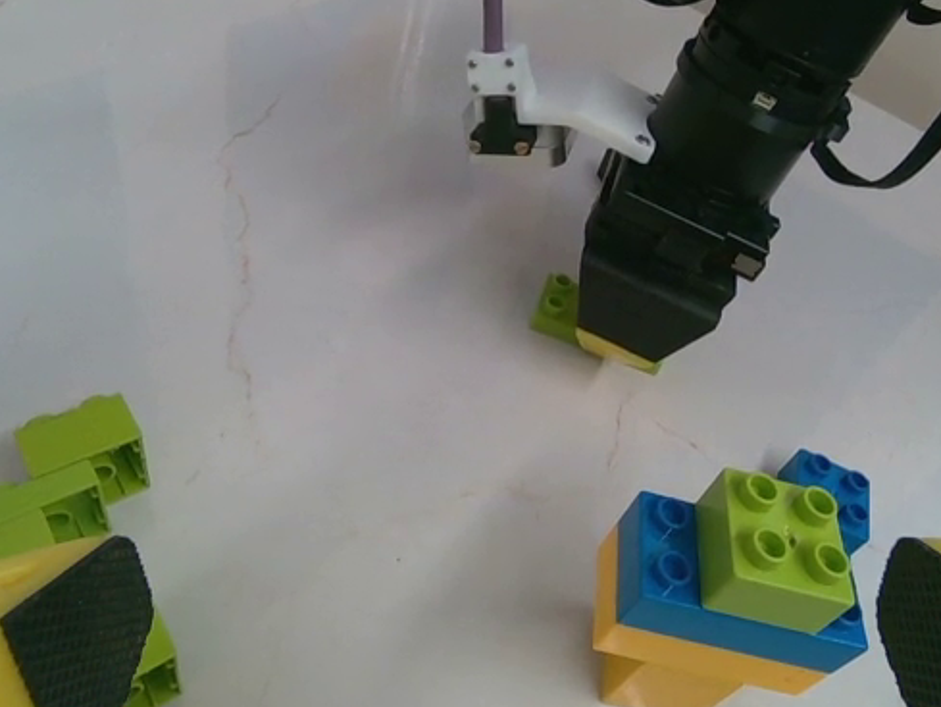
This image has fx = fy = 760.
If a depth cutoff kept only the closer of the lime green brick located at [776, 565] and the small blue brick located at [811, 469], would the lime green brick located at [776, 565] be kept?
[A] yes [B] no
A
With col = 1 - int(2 * x / width), which index would the lime green brick located at [776, 565] get, column 0 or column 1?
[A] column 1 [B] column 0
B
After a vertical flip (top swapped with bottom), which half of the image would the small blue brick located at [811, 469] be in, right or left?
[A] left [B] right
B
Would a student be correct in claiming the camera is closer to the small blue brick located at [811, 469] than to the lime green brick located at [776, 565]?
[A] yes [B] no
B
